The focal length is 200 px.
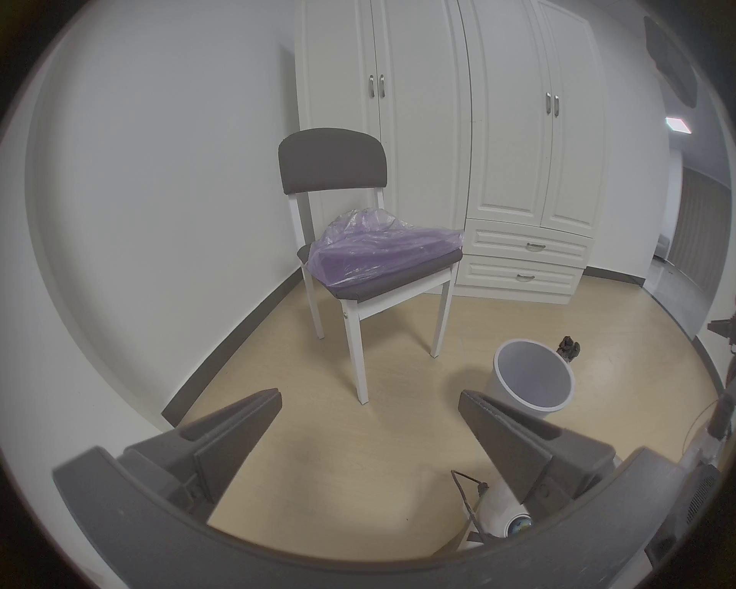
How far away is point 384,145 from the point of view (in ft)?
2.49

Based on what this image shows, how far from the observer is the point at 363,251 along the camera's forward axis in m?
0.36

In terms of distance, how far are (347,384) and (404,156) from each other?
0.97 m

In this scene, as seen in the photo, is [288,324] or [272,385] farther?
[288,324]

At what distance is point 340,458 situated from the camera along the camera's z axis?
455 millimetres

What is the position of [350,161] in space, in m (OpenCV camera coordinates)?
(-0.056, -0.451, 0.590)

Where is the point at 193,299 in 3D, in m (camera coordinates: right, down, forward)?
(-0.660, 0.014, 0.603)

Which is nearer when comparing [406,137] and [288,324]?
[406,137]

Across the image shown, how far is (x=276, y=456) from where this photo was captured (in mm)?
448

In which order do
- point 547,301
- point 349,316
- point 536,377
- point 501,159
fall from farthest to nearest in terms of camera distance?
point 547,301 → point 501,159 → point 536,377 → point 349,316

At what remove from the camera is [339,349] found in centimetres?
81.6

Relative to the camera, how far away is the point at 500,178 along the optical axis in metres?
0.71

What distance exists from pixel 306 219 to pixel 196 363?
3.216 feet

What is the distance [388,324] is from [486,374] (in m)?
0.48

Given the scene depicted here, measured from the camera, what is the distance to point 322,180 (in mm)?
567

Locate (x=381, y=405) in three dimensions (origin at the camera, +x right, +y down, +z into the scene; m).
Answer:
(0.045, 0.357, 0.595)

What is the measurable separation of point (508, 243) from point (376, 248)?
0.86 metres

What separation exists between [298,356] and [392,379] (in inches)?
15.71

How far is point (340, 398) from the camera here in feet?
2.05

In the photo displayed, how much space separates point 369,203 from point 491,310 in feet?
2.78

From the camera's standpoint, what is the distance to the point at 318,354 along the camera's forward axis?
31.33 inches

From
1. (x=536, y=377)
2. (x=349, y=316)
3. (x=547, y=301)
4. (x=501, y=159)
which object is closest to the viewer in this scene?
(x=349, y=316)
